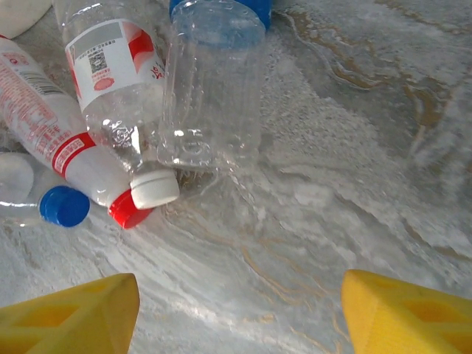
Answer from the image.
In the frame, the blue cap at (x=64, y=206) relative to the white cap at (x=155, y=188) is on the left.
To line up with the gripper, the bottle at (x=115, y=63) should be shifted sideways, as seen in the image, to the right.
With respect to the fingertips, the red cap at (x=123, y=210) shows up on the left side of the frame.
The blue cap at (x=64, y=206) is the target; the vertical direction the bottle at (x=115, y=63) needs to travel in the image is down.
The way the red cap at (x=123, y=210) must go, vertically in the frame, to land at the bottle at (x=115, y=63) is up.
